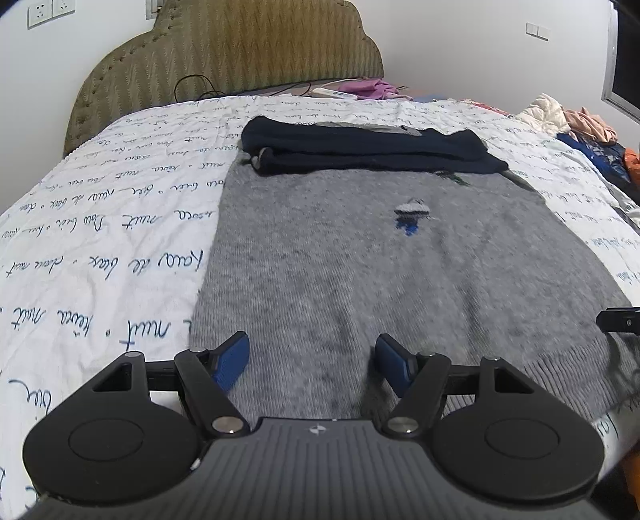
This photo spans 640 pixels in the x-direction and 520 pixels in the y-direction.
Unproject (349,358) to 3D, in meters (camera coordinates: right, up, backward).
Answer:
(0.018, -0.047, -0.152)

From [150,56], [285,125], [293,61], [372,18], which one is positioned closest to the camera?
[285,125]

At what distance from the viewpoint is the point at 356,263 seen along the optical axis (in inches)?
8.11

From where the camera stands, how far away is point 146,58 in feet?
2.226

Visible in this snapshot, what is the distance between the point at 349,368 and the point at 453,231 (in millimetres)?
164

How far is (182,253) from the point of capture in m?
0.217

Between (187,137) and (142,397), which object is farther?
(187,137)

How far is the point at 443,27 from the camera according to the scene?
56.81 inches

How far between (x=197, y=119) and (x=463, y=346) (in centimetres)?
65.2

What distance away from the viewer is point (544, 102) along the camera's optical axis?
659 millimetres

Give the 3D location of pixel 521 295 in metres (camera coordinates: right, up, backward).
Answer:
(0.157, -0.020, -0.188)

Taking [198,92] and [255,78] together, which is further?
[255,78]

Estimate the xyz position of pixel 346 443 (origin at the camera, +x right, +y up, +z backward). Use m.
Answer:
(0.006, -0.037, -0.055)

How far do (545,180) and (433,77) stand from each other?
6.064 feet

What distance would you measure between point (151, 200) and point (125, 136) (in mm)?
379

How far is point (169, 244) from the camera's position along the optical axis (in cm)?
22.5

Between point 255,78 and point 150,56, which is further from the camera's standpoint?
point 255,78

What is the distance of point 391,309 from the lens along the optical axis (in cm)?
17.7

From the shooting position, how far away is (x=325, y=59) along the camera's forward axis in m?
1.354

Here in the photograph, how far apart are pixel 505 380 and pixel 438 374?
24mm

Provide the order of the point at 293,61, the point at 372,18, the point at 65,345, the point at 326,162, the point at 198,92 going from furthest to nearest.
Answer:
the point at 372,18, the point at 293,61, the point at 198,92, the point at 326,162, the point at 65,345

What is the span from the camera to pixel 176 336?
160mm

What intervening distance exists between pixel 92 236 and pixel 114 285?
90mm
